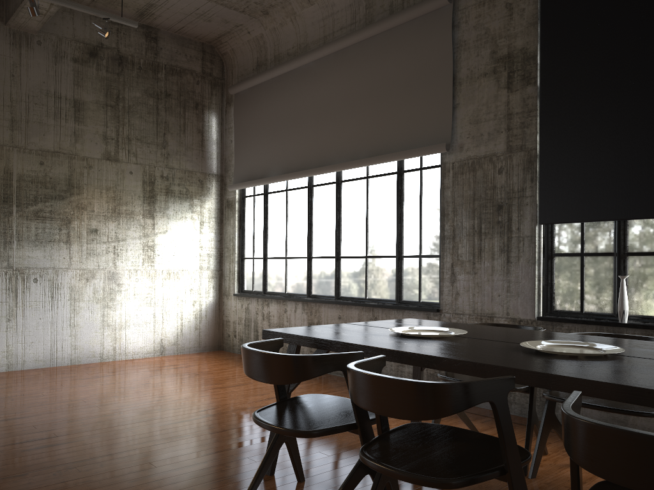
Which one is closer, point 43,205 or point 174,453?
point 174,453

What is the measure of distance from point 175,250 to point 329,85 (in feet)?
12.1

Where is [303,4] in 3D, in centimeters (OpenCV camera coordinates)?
(-33, -366, 800)

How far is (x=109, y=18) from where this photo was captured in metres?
6.51

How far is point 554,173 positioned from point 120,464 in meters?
4.51

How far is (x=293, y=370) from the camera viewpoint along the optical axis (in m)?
2.94

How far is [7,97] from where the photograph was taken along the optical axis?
7.65m

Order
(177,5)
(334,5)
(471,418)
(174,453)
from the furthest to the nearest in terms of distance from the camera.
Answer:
1. (177,5)
2. (334,5)
3. (471,418)
4. (174,453)

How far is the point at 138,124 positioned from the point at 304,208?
3.00 meters

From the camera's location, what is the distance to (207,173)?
9655 mm

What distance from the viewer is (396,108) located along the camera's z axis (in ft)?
22.4

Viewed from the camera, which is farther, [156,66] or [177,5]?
[156,66]

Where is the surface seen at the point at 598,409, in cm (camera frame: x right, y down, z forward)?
(168, 90, 350)

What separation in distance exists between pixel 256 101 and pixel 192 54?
150 cm

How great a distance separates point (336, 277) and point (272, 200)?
77.6 inches

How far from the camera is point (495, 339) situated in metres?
3.58

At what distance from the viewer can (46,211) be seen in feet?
26.1

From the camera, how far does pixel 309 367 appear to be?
116 inches

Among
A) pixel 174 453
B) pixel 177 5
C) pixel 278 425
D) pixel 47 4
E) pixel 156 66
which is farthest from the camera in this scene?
pixel 156 66

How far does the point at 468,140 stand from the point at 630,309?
2359 mm

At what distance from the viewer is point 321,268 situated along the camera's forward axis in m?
8.03

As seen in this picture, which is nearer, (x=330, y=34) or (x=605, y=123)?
(x=605, y=123)

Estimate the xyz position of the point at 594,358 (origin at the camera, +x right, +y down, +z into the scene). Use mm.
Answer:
(1341, 480, 2841)
